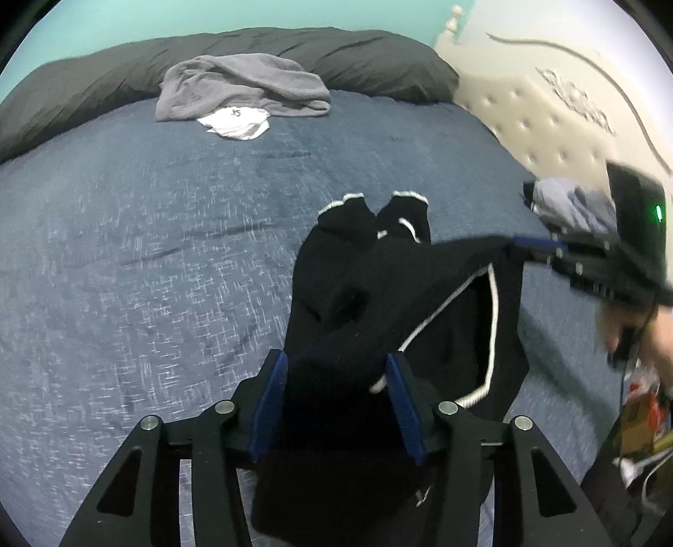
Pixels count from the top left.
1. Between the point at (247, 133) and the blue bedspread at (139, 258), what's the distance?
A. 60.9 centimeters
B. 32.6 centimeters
B. 32.6 centimeters
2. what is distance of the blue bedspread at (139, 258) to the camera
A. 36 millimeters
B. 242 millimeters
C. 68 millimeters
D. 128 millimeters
B. 242 millimeters
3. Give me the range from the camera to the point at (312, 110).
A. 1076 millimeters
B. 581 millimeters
B. 581 millimeters
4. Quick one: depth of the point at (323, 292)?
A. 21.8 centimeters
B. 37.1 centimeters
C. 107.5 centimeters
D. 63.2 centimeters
A. 21.8 centimeters
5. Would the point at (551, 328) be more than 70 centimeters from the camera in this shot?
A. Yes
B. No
B. No
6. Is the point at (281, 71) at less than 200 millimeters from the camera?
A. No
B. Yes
A. No
